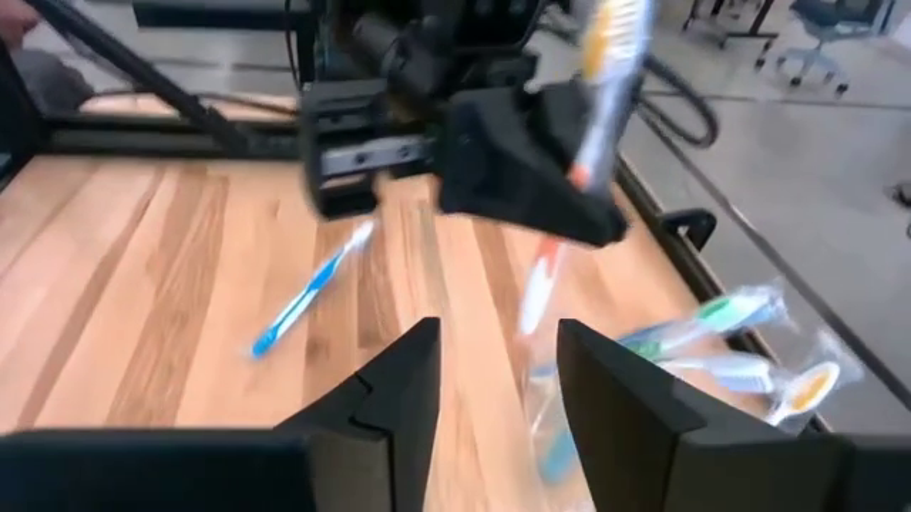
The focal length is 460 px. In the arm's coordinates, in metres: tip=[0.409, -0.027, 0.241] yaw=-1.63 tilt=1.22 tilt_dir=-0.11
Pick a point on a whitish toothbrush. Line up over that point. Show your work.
Whitish toothbrush: at (292, 312)
Where the gripper would land: below the image
Gap right in the image ≈ -0.128 m
Gap up in the image ≈ 0.209 m
Image right, in the arm's axes = (cos(yaw), sin(yaw)) = (cos(-1.63), sin(-1.63)) = (-0.059, -0.998)
Image up, in the arm's axes = (-sin(yaw), cos(yaw)) = (0.998, -0.059)
Move = gap right × image right + gap up × image up = -0.128 × (-0.059, -0.998) + 0.209 × (0.998, -0.059) = (0.216, 0.115) m
Goal = tip + move = (0.409, -0.027) + (0.216, 0.115) = (0.625, 0.088) m
Length of the move = √(0.216² + 0.115²) = 0.245 m
Lined up before the move (within 0.02 m)? 0.245 ≥ 0.02, so no
